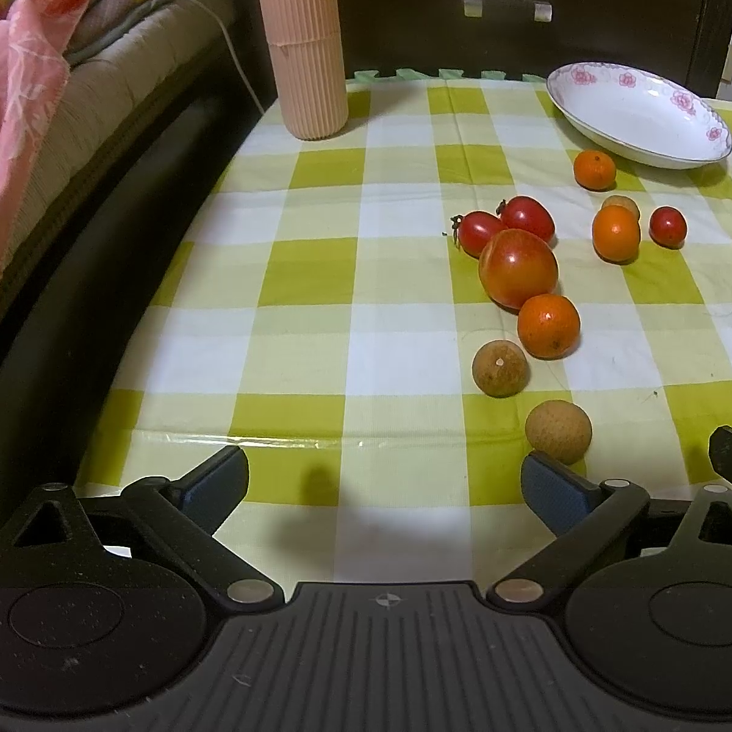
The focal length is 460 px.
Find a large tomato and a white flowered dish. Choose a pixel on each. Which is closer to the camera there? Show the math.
Large tomato: at (518, 268), depth ≈ 22.1 cm
White flowered dish: at (640, 116), depth ≈ 35.9 cm
Compare the depths: 22.1 < 35.9
Closer to the camera: large tomato
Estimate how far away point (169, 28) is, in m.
0.276
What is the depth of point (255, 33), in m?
0.407
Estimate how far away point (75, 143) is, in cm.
20.7
